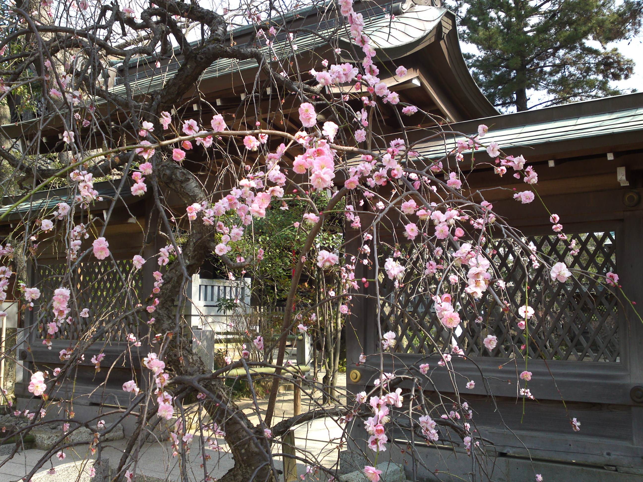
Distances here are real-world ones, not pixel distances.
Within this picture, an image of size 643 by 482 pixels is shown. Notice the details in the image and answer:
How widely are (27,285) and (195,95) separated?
11.9 feet

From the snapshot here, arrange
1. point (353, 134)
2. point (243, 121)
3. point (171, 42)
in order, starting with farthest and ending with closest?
point (243, 121) → point (171, 42) → point (353, 134)

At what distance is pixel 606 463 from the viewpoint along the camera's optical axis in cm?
314

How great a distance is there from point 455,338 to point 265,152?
2005mm

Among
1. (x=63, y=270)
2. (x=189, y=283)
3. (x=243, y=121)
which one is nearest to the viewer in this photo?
(x=243, y=121)

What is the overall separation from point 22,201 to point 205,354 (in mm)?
5943

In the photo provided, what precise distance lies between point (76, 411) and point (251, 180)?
184 inches

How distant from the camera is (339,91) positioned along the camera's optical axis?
3.12 meters

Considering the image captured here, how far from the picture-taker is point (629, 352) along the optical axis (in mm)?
3168

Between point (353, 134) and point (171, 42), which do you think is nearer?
point (353, 134)

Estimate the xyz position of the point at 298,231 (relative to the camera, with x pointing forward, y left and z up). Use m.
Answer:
(5.86, 0.28, 0.12)

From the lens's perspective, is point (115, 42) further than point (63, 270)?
No

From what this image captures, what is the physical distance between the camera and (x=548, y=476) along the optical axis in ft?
10.8

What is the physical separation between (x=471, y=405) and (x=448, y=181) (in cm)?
200

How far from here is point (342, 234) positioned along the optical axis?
209 inches

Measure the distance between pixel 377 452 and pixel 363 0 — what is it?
2.10m

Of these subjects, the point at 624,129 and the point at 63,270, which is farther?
the point at 63,270

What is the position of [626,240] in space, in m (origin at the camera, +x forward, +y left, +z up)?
(3.24, -2.06, 0.00)

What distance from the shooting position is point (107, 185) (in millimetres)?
5250

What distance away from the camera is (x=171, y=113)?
144 inches

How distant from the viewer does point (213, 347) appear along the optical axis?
697 cm

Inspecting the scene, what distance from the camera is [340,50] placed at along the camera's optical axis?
3113 millimetres

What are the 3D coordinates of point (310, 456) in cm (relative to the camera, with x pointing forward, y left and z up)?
(433, 10, -195)
